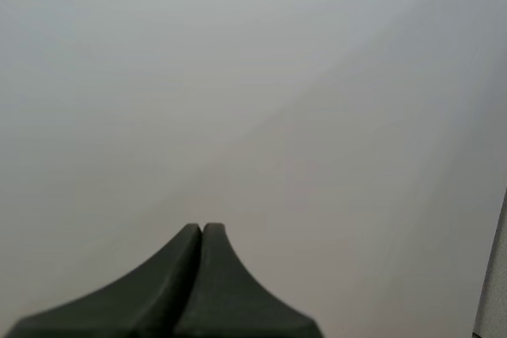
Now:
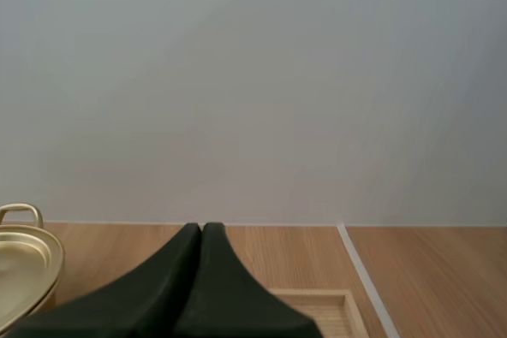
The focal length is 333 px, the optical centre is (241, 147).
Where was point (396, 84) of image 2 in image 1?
[343, 243]
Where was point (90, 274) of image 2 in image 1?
out of view
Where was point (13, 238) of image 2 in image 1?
out of view
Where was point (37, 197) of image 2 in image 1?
out of view
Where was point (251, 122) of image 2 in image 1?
hidden
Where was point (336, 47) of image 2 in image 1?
[284, 216]
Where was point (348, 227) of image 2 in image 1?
out of view
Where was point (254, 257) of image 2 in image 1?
out of view
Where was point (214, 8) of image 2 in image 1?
[165, 191]
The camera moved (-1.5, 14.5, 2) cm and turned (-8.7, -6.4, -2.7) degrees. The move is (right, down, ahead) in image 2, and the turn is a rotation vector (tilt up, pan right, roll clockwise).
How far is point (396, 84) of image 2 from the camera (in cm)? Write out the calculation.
Same point in image 1: (343, 243)
Lens distortion: small
Without the rotation = (343, 243) rotated by (8.7, 6.4, 2.7) degrees = (378, 198)
Parallax in y = 198 − 84 = 114 px
Pixels from centre = 198 − 147 = 51 px
Depth = (focal length × move down − pixels from centre × move ahead) / parallax = (333 × 14.5 − 51 × 2) / 114 = (4828.5 − 102) / 114 = 4726.5 / 114 = 41.5 cm
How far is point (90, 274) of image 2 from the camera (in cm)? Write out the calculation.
Same point in image 1: out of view, so can't triangulate
Depth ≈ 39.1 cm
